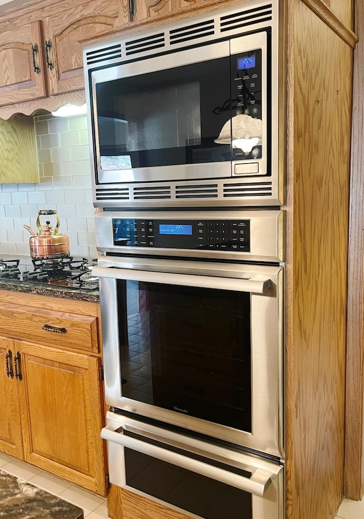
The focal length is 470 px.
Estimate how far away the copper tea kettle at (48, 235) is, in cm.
235.2
